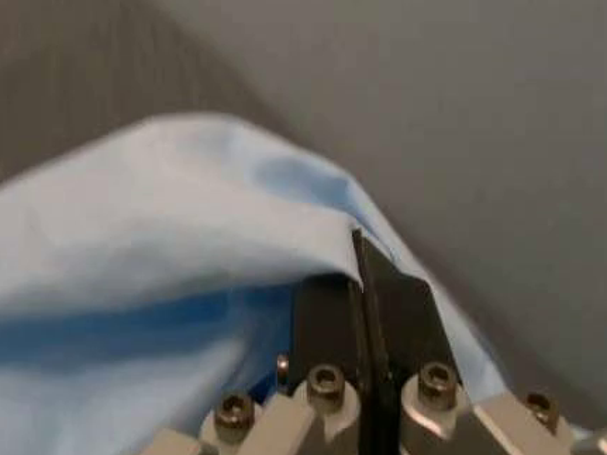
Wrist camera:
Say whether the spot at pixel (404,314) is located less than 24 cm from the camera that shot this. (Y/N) Y
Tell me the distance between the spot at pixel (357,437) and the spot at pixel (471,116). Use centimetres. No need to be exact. My estimate is 38 cm.
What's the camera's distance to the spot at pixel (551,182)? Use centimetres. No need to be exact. Around 41 cm.
